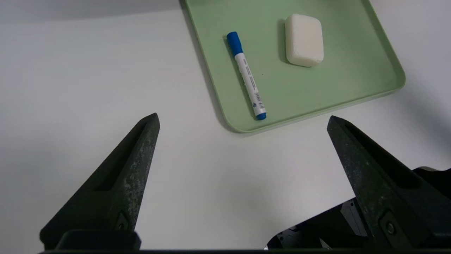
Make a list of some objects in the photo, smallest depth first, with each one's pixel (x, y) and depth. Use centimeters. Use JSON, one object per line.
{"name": "black plastic object", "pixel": [111, 198], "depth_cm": 7.2}
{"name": "black plastic object", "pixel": [400, 209], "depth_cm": 7.3}
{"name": "blue and white marker", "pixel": [234, 42], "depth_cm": 35.0}
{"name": "white soap bar", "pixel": [304, 47], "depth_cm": 36.6}
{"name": "green tray", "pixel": [360, 64], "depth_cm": 42.5}

